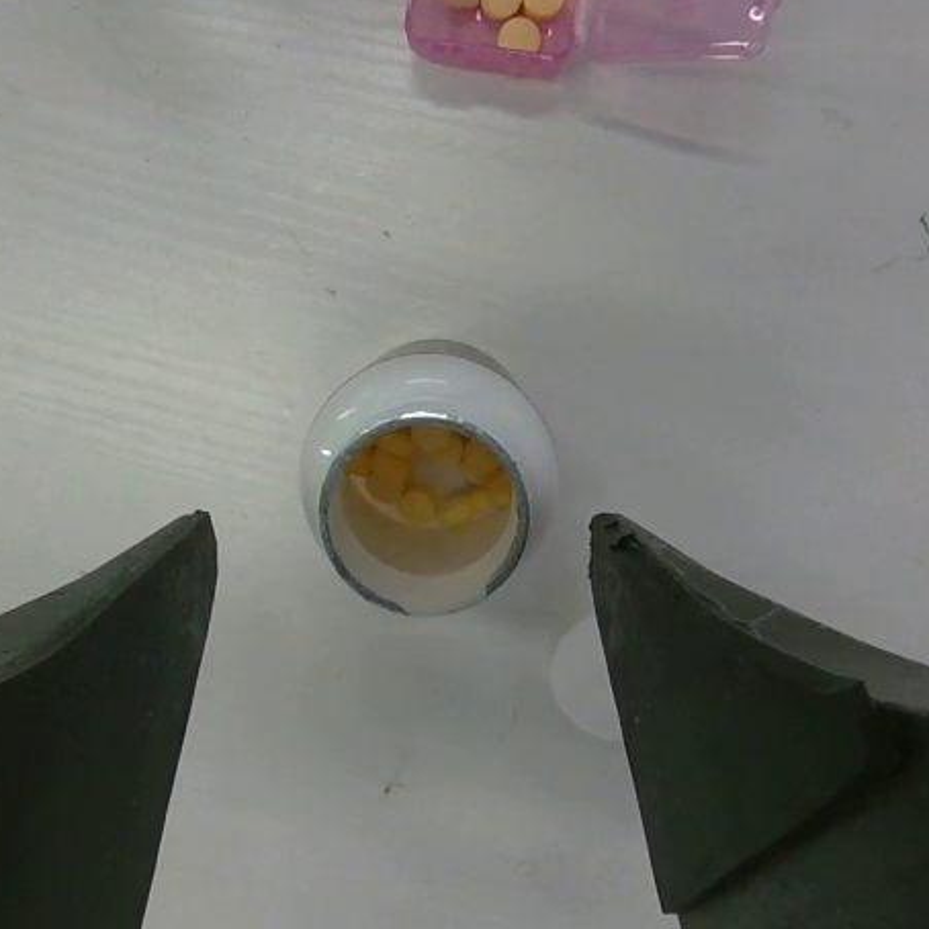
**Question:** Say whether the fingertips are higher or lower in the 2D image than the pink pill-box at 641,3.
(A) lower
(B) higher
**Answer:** (A)

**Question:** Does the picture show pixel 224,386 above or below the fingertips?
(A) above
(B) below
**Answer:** (A)

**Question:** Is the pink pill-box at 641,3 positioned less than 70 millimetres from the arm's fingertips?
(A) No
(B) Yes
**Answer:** (A)

